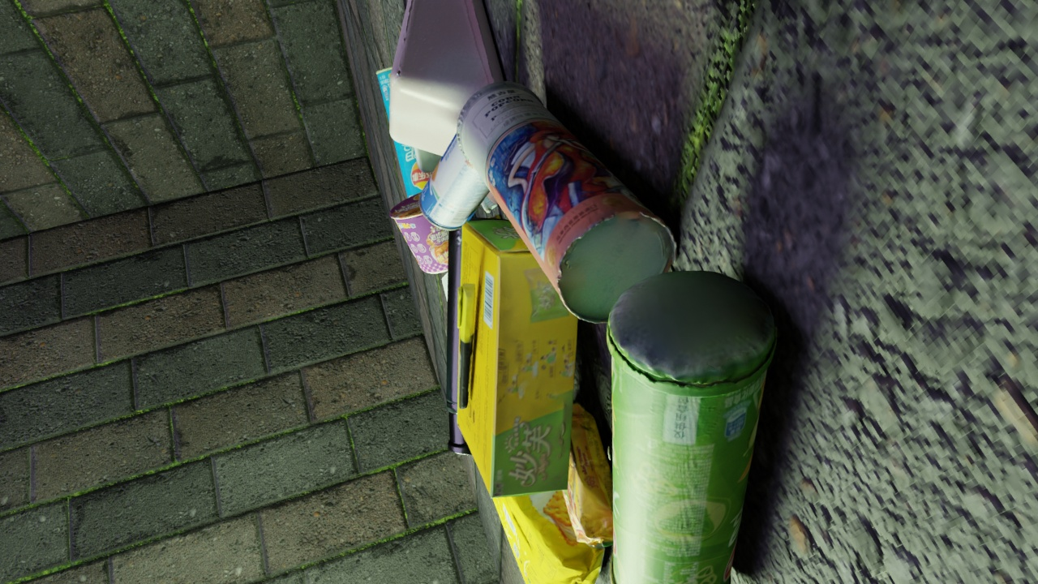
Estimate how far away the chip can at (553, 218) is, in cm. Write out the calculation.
Edge pixels: (470, 96), (632, 285)
Actual span parallel to the image plane ~ 15.9 cm
Apparent span = sqrt((632 - 470)**2 + (285 - 96)**2) = 249 px
Focal length ~ 740 px
Distance = focal length * actual span / apparent span = 740 * 15.9 / 249 = 47.3 cm
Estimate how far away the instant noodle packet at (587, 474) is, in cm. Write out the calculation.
Edge pixels: (585, 409), (587, 545)
Actual span parallel to the image plane ~ 12.6 cm
Apparent span = sqrt((587 - 585)**2 + (545 - 409)**2) = 136 px
Distance = focal length * actual span / apparent span = 740 * 12.6 / 136 = 68.6 cm
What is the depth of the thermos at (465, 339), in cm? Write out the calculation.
Edge pixels: (477, 220), (449, 448)
Actual span parallel to the image plane ~ 24.2 cm
Apparent span = sqrt((477 - 449)**2 + (448 - 220)**2) = 230 px
Distance = focal length * actual span / apparent span = 740 * 24.2 / 230 = 77.9 cm
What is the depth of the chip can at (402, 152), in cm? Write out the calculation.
Edge pixels: (388, 68), (420, 192)
Actual span parallel to the image plane ~ 19.5 cm
Apparent span = sqrt((420 - 388)**2 + (192 - 68)**2) = 128 px
Distance = focal length * actual span / apparent span = 740 * 19.5 / 128 = 112.7 cm
